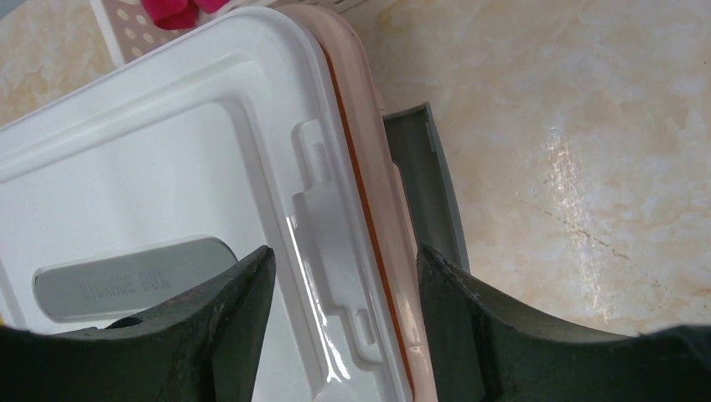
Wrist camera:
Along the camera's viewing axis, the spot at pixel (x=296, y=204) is 6.3 in out.
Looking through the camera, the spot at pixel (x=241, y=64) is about 6.1 in away.
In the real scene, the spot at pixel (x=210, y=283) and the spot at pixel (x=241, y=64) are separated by 3.9 in, point to point.
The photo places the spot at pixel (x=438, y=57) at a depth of 10.8 in.
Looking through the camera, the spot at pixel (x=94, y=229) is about 8.0 in away.
